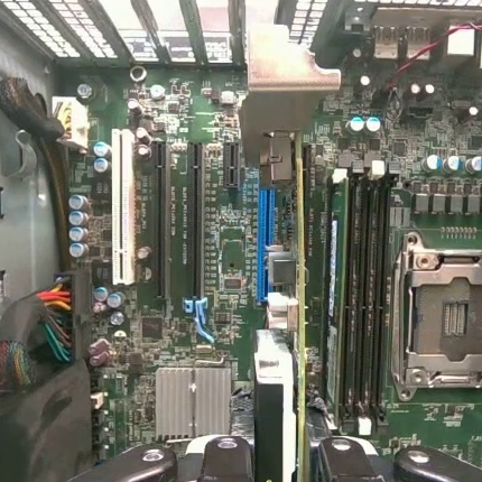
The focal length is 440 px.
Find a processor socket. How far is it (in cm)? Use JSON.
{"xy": [453, 297], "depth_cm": 26.4}
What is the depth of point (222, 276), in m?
0.26
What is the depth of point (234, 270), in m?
0.26
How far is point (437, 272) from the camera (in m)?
0.26
